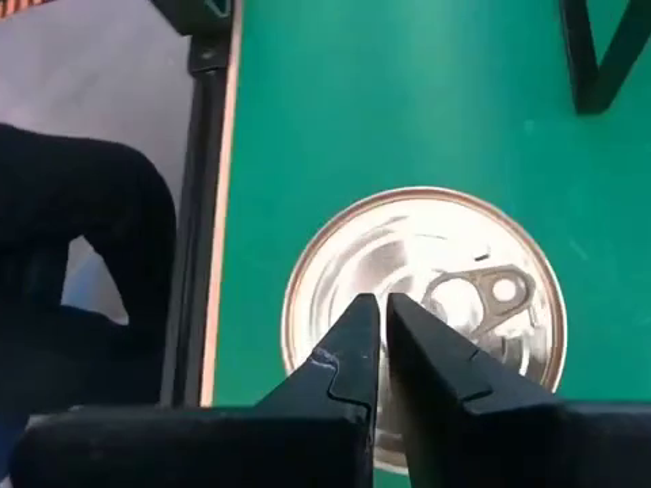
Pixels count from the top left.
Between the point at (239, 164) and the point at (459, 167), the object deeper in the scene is the point at (239, 164).
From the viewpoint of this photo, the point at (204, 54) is 24.8 cm away.
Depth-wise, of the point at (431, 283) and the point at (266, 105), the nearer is the point at (431, 283).
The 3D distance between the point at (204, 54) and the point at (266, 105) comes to 5.1 cm.
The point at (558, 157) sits 17.9 cm from the camera.
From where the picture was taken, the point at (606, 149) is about 17.3 cm away.
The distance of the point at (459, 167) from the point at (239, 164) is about 11.0 cm.
